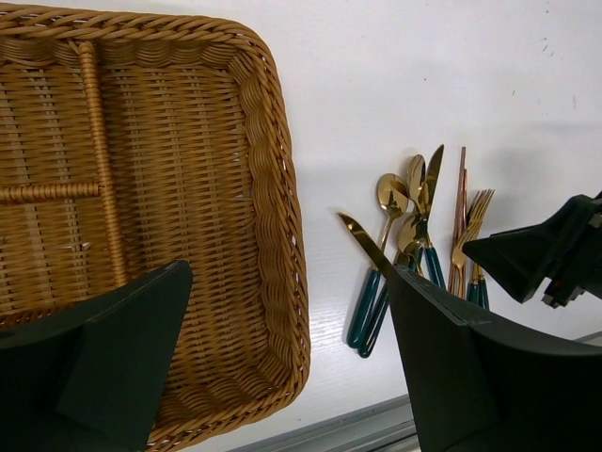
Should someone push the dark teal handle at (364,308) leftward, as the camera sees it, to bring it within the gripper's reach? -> Yes
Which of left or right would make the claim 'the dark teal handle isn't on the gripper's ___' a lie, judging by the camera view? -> Right
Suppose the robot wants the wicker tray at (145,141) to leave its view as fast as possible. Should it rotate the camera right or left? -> Right
